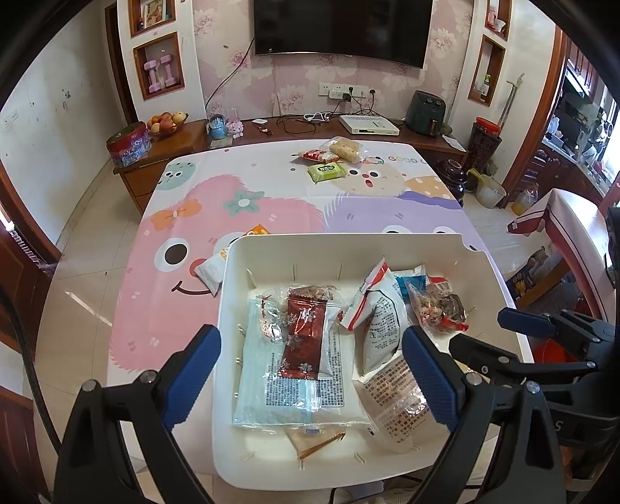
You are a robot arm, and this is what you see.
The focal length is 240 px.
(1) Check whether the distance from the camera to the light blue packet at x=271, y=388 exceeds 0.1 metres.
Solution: Yes
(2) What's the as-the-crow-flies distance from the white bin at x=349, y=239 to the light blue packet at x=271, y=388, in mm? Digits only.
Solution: 173
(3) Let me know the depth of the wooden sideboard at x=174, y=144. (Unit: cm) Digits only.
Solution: 96.5
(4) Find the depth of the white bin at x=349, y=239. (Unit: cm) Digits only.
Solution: 25.5
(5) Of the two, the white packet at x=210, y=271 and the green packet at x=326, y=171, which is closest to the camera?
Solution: white packet
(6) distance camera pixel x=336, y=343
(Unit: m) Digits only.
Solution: 0.229
